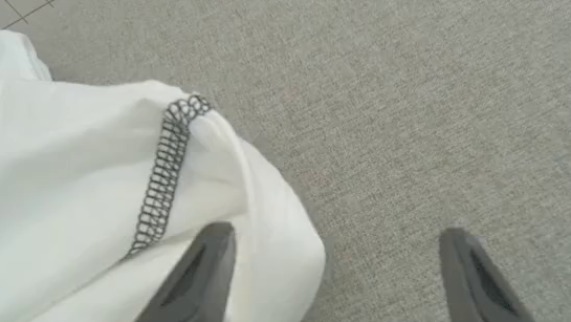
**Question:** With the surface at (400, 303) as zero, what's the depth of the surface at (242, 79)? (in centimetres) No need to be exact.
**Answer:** 8

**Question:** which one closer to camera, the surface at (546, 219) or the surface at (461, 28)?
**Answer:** surface at (546, 219)

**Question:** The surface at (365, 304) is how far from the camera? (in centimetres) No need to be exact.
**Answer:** 15

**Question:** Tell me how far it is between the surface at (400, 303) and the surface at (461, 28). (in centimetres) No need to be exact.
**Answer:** 12

